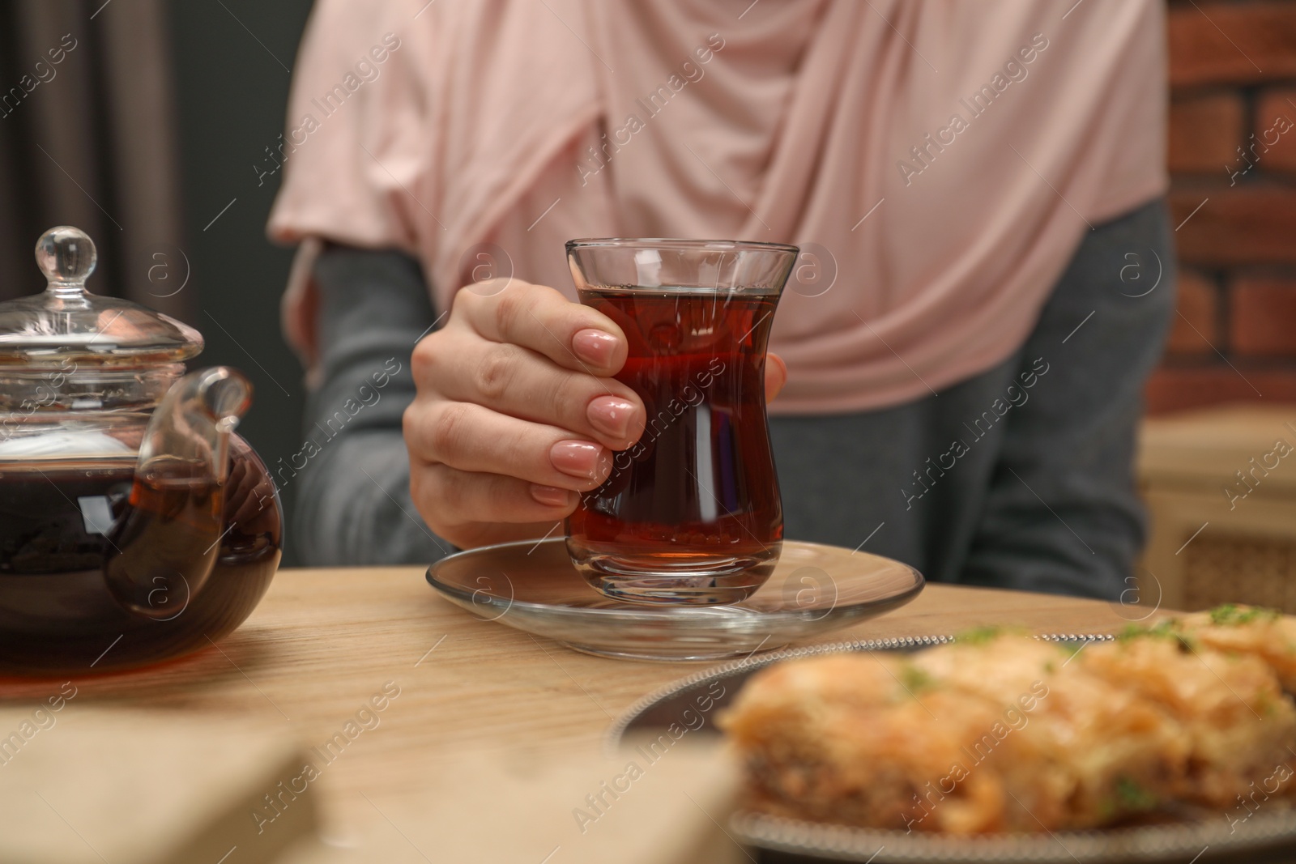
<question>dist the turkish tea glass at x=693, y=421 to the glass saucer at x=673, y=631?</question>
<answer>6.4 cm</answer>
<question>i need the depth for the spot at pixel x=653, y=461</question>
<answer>50.1 cm</answer>
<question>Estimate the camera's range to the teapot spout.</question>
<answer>44.9 cm</answer>
